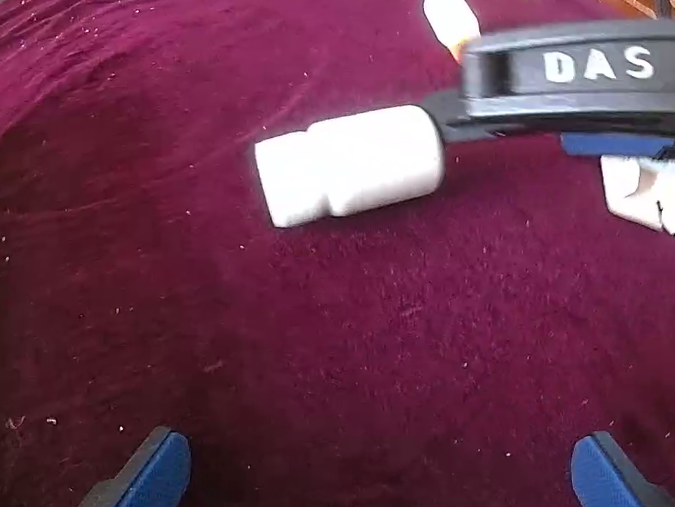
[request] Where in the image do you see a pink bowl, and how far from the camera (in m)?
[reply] I can't answer that: there isn't a pink bowl in the photo.
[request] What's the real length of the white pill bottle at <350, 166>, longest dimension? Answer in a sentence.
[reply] End to end, the white pill bottle at <350, 166> spans about 0.061 m.
